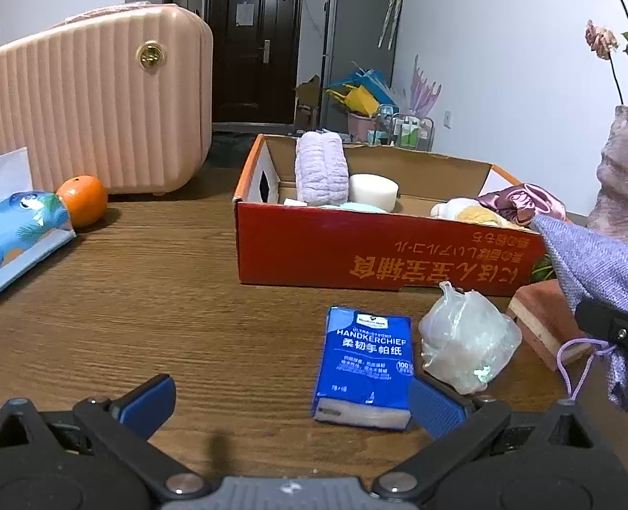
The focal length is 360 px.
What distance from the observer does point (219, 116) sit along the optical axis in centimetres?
443.3

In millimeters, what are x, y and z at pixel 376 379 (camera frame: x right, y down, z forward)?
(33, 64, 181)

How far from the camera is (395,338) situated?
0.21m

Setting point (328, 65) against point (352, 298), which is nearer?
point (352, 298)

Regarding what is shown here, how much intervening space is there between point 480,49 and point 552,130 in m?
0.64

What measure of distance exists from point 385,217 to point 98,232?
0.29 m

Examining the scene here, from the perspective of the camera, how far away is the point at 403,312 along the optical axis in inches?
10.64

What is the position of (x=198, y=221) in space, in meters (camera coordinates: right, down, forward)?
(-0.121, -0.036, 0.369)

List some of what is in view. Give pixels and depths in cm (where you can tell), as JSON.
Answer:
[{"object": "crumpled clear plastic bag", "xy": [465, 335]}, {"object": "pink ribbed hard case", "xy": [99, 108], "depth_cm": 33.9}, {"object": "blue soft tissue pack", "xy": [3, 242], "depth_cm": 22.7}]

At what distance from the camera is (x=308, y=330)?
0.804 feet

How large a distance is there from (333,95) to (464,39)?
1.27 meters

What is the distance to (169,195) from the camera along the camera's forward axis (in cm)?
42.8

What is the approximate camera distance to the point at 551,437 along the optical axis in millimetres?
70

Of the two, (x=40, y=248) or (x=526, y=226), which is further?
(x=526, y=226)

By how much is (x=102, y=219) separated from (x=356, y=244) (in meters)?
0.29

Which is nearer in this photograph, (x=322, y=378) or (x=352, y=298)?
(x=322, y=378)

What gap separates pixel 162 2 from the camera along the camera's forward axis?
8.153 feet

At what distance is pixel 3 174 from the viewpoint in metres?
0.25
